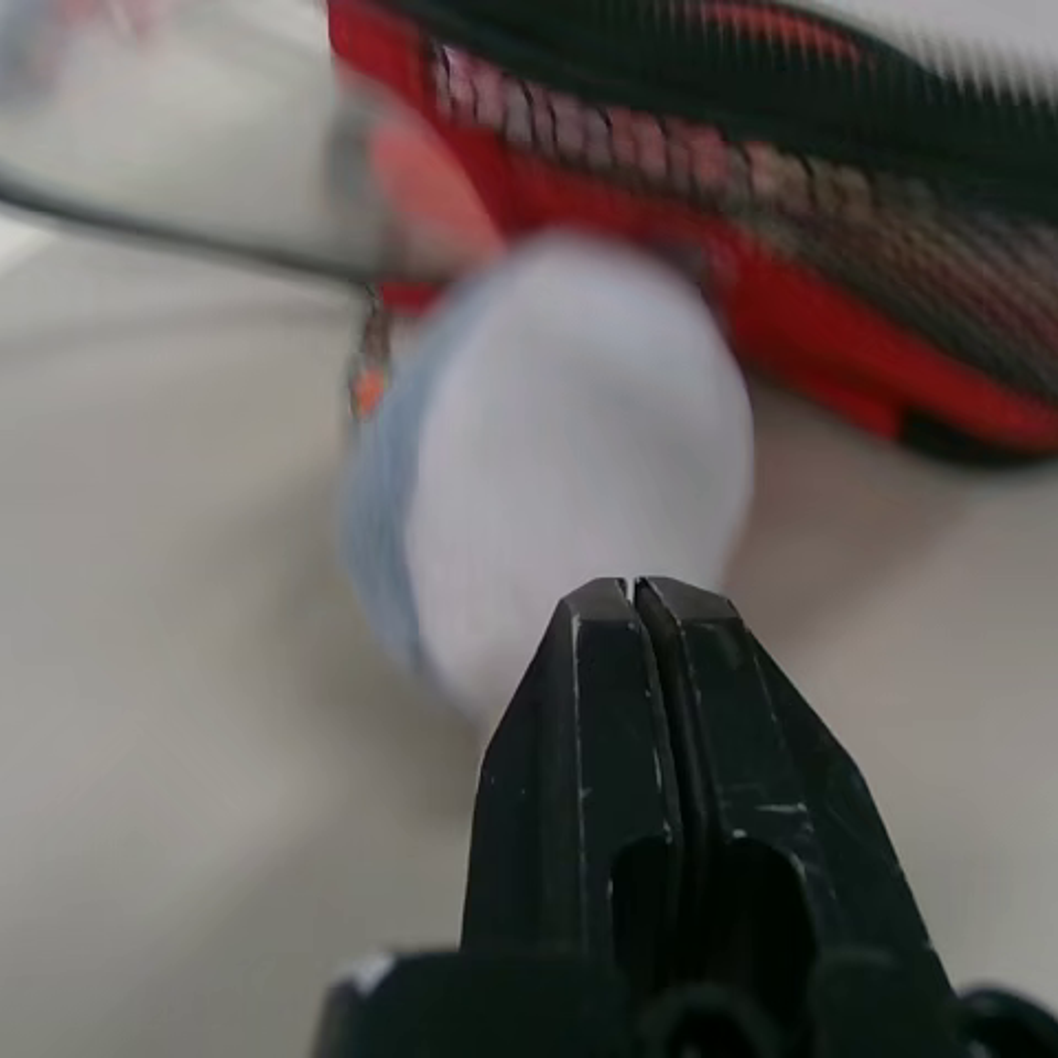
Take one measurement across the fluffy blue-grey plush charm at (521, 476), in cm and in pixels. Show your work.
Real size ≈ 6.9 cm
Edge pixels: (352, 580), (727, 352)
Apparent size = sqrt((727 - 352)^2 + (580 - 352)^2) = 439 px
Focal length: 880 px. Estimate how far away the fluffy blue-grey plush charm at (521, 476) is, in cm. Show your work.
Depth = focal length * real size / apparent size = 880 * 6.9 / 439 = 13.8 cm
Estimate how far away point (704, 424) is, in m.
0.135
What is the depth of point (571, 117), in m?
0.129
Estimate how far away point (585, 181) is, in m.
0.142
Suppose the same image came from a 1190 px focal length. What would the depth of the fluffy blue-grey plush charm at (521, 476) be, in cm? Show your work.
Depth = focal length * real size / apparent size = 1190 * 6.9 / 439 = 18.7 cm
